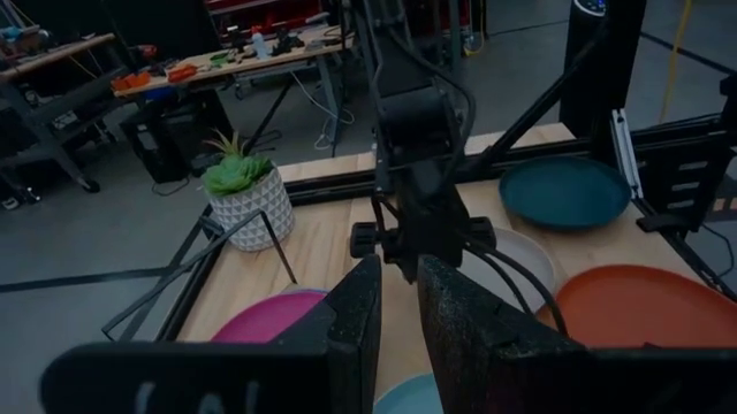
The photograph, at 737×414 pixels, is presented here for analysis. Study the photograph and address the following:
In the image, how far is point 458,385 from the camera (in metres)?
0.074

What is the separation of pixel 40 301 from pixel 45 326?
0.277 metres

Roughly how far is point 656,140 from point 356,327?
0.856 m

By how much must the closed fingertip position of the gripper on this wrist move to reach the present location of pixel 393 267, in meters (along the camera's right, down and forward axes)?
(0.024, 0.071, 0.485)

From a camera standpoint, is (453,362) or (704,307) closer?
(453,362)

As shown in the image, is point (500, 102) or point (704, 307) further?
point (500, 102)

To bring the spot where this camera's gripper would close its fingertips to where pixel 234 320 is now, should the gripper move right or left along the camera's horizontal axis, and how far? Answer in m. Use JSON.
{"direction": "left", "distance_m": 0.170}

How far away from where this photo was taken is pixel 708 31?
11.368 feet

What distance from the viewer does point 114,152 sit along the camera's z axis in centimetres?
400.4

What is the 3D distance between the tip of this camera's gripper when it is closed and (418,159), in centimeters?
27.3

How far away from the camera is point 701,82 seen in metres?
2.837

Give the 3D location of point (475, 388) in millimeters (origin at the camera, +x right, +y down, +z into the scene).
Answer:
(19, 32, 66)

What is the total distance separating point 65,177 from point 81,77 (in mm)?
968

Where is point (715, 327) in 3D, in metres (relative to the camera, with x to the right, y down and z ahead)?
(0.378, 0.128, 0.406)

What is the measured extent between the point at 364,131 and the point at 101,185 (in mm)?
2459

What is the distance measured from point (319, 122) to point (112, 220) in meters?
1.858

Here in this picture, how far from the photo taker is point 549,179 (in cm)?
68.6

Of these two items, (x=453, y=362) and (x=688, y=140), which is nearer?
(x=453, y=362)

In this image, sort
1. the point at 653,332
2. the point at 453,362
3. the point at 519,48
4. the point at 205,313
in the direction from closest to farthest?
the point at 453,362 → the point at 653,332 → the point at 205,313 → the point at 519,48

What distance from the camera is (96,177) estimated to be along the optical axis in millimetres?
3547

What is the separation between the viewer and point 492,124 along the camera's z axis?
282.2cm

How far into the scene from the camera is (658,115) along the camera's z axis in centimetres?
258.0

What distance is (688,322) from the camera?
41.8cm

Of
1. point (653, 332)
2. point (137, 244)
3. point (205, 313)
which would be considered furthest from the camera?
point (137, 244)

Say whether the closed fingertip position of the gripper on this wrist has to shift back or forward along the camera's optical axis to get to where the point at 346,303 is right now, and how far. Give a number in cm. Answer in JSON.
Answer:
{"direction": "back", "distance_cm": 3.6}

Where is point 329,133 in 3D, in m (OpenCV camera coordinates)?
(-0.357, -0.661, 3.201)

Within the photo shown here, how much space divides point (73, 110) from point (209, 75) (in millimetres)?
1628
